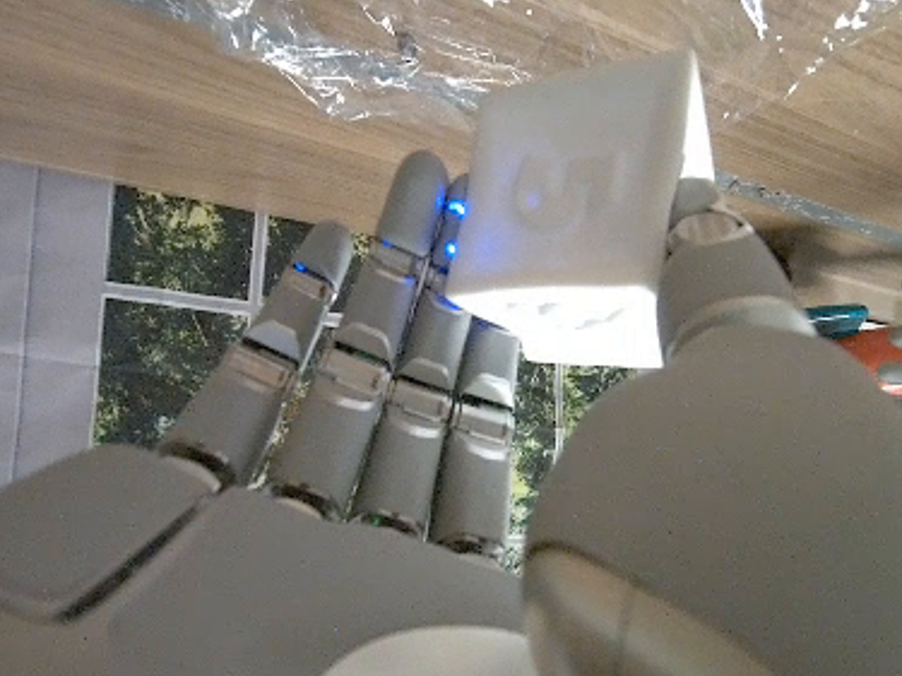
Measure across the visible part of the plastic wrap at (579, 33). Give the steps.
Actual size: about 28.1 cm
Edges: (212, 33), (871, 33)
Size in the image = 871 - 212 = 659 px
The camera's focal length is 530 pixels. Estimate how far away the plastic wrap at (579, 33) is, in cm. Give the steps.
Distance from the camera = focal length * actual size / size in the image = 530 * 28.1 / 659 = 22.6 cm
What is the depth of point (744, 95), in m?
0.261
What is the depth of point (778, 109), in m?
0.272
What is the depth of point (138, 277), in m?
0.448
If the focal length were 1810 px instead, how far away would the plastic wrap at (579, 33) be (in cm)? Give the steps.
Distance from the camera = focal length * actual size / size in the image = 1810 * 28.1 / 659 = 77.2 cm
